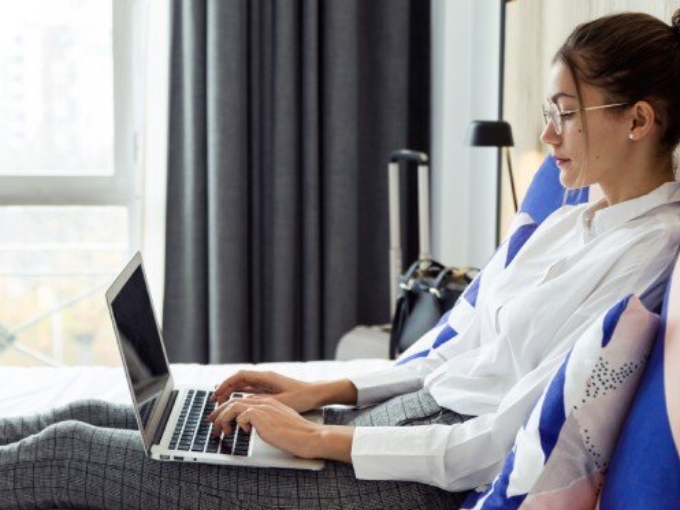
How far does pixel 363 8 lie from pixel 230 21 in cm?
49

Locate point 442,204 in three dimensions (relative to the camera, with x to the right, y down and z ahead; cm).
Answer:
(35, -17, 339)

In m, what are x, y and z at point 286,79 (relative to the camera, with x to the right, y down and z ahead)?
(-0.17, -0.56, 3.21)

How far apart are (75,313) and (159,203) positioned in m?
0.59

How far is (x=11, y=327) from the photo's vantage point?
3.55 metres

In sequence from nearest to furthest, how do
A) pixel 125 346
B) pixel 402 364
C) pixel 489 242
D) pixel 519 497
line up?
pixel 519 497 → pixel 125 346 → pixel 402 364 → pixel 489 242

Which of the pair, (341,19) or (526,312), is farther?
(341,19)

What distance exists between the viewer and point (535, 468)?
116 cm

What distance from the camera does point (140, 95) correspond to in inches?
130

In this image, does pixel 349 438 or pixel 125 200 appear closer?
pixel 349 438

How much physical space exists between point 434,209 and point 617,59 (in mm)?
2078

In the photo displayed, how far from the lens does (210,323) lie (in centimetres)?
331

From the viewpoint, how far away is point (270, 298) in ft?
11.0

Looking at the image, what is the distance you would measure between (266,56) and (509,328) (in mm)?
2059

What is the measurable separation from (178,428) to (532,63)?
146cm

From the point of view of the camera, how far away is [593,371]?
1.13 metres

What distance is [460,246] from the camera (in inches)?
133

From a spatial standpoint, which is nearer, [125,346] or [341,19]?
[125,346]

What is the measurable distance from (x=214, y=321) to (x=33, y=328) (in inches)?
29.7

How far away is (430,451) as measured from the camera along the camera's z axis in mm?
1348

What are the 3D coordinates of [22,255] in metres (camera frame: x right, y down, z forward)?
(-1.09, 0.00, 3.47)

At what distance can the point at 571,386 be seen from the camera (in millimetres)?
1147

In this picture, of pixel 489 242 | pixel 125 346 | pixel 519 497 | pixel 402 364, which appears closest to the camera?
pixel 519 497
